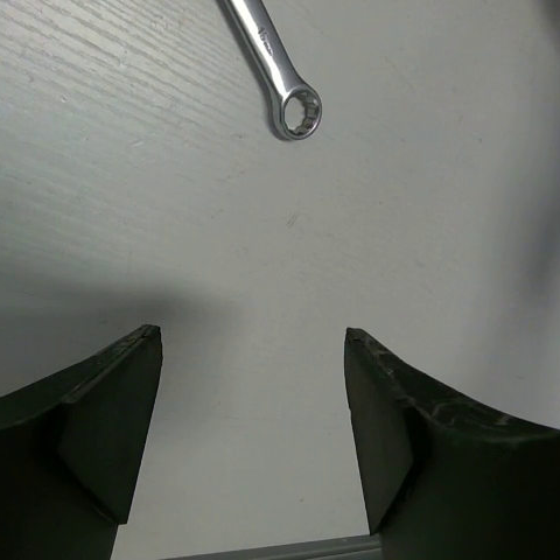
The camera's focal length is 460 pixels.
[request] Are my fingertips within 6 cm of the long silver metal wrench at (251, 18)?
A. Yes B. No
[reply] B
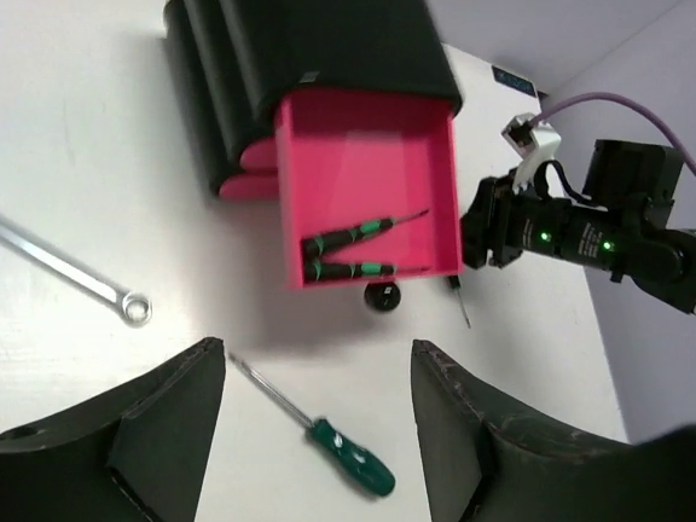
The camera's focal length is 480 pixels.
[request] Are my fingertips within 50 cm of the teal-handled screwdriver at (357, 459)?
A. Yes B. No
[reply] A
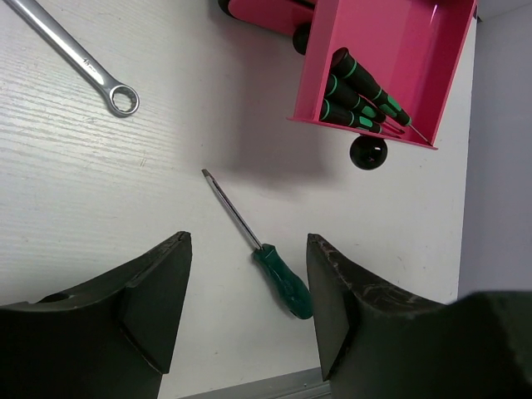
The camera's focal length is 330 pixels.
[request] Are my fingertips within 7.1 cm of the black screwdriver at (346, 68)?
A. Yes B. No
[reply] B
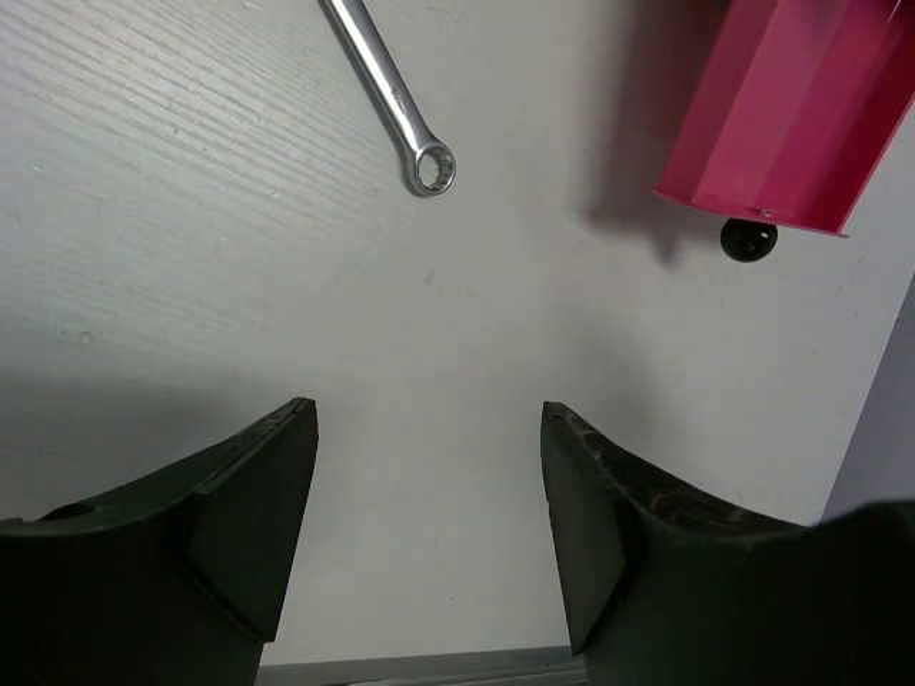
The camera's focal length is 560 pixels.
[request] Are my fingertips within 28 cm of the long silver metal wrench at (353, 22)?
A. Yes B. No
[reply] A
